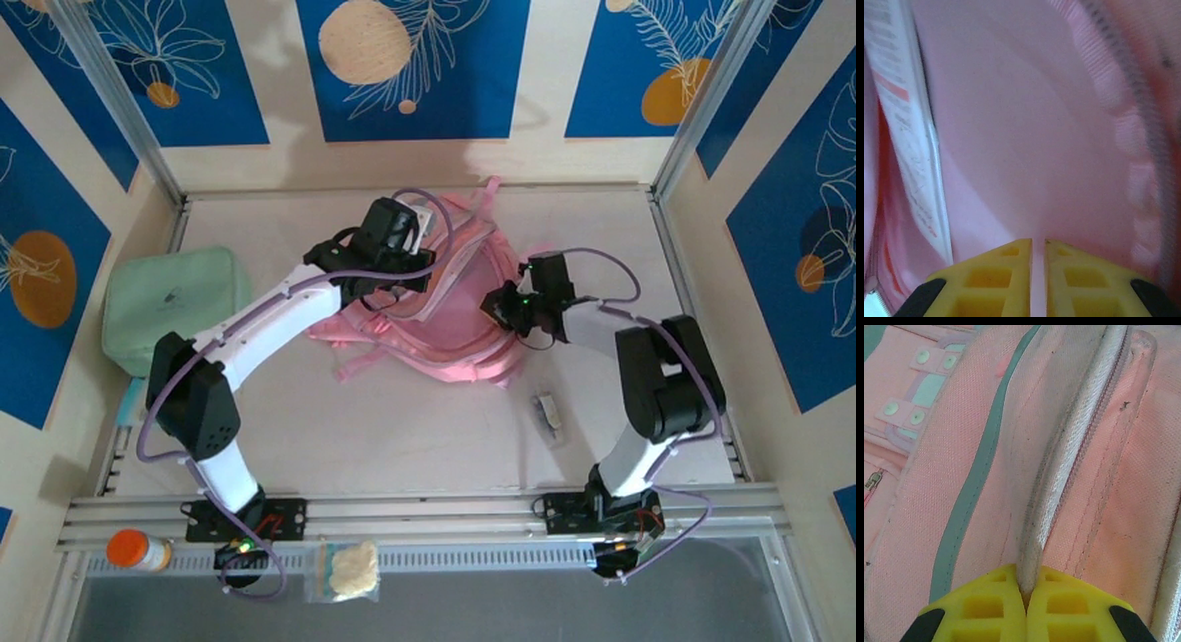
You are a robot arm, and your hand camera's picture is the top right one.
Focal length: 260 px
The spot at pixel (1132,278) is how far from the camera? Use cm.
6.3cm
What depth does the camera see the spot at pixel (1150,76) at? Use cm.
7.0cm
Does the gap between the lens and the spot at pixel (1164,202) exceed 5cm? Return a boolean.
true
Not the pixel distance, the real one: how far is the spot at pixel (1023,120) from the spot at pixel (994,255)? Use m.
0.053m
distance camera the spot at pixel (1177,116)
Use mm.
68mm
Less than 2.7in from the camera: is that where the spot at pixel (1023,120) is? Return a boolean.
false
